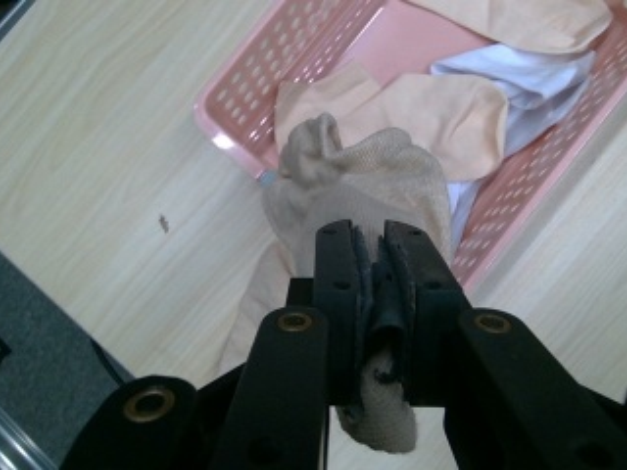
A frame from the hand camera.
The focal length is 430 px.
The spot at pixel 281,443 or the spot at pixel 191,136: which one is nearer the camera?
The spot at pixel 281,443.
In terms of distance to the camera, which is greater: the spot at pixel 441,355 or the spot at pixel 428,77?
The spot at pixel 428,77.
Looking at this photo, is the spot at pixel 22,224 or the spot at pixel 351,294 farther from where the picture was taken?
The spot at pixel 22,224.
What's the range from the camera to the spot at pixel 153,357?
36 centimeters.
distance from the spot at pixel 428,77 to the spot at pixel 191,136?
20 centimeters.
